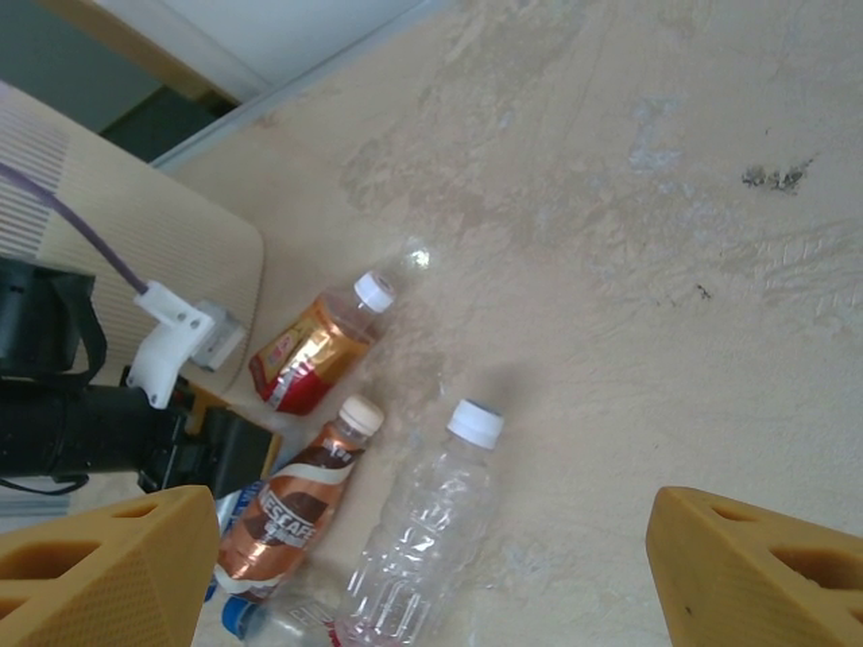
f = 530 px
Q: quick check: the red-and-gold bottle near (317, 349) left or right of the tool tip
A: left
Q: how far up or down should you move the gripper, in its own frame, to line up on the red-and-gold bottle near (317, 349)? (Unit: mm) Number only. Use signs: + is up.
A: -126
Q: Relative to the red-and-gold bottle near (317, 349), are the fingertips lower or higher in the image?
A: lower
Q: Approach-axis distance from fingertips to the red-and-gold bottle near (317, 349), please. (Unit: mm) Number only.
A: 275
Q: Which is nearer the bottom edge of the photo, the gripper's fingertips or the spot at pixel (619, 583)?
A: the spot at pixel (619, 583)
